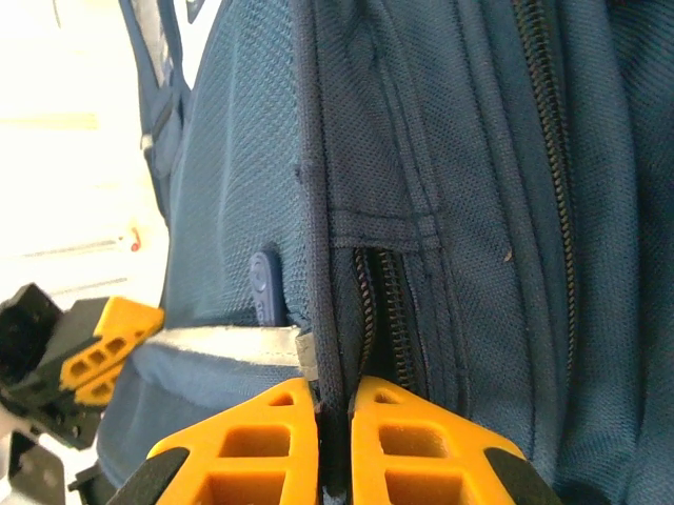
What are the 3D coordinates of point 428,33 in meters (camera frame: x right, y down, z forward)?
(0.021, -0.049, 0.093)

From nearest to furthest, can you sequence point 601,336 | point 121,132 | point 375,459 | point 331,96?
point 375,459, point 331,96, point 601,336, point 121,132

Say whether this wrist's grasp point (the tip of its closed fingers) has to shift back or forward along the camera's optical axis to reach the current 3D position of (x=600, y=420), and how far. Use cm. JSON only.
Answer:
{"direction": "forward", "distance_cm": 2.7}

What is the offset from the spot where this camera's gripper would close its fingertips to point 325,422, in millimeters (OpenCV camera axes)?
(-2, -2, -17)

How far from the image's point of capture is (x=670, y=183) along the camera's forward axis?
105mm

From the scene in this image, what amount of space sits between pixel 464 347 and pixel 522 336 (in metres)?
0.017

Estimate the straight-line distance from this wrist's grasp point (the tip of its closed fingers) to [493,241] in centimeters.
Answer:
5.2

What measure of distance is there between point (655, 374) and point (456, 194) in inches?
3.18

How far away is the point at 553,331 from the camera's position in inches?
4.17

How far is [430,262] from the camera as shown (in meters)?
0.093

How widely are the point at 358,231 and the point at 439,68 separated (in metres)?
0.043

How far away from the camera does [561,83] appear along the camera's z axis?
0.333 feet

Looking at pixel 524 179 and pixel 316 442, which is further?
pixel 524 179

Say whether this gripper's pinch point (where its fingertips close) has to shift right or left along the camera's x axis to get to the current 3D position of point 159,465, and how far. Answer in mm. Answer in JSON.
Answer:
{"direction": "left", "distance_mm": 26}

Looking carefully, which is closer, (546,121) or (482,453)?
(482,453)

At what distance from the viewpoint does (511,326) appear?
10.1 cm

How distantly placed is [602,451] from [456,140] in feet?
0.342

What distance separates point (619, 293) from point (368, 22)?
0.308ft

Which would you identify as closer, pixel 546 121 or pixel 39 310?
pixel 546 121

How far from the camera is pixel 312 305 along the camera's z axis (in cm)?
8.1

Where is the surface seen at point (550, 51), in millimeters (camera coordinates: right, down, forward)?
(52, -48, 99)

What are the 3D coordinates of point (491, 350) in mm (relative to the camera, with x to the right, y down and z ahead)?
(38, 25, 100)

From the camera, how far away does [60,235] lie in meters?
0.722

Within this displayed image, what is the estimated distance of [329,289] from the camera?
0.080 m

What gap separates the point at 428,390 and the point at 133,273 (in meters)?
0.708

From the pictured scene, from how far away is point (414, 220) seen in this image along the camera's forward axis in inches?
3.59

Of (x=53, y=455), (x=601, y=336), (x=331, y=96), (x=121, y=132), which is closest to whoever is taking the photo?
(x=331, y=96)
